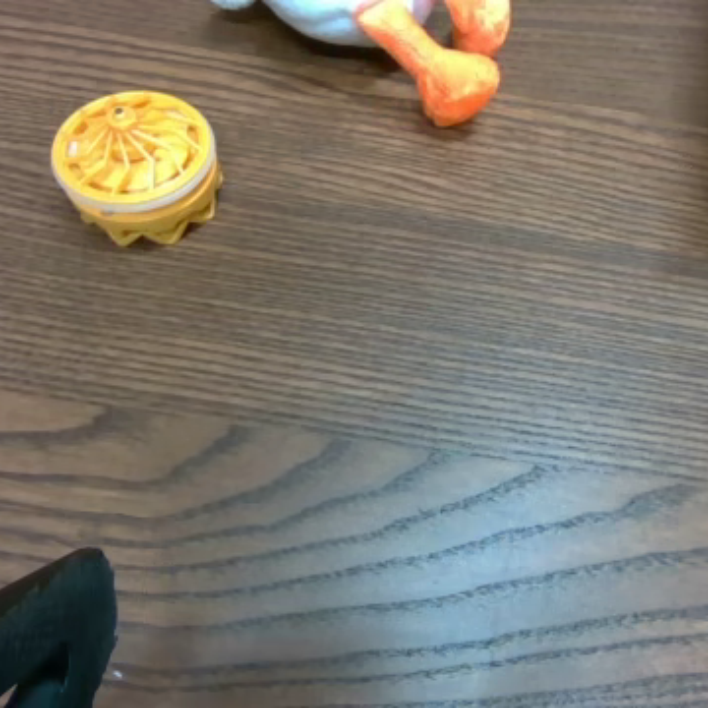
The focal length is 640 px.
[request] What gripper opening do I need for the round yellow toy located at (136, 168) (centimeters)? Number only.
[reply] 5.0
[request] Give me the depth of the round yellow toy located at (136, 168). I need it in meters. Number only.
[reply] 0.202
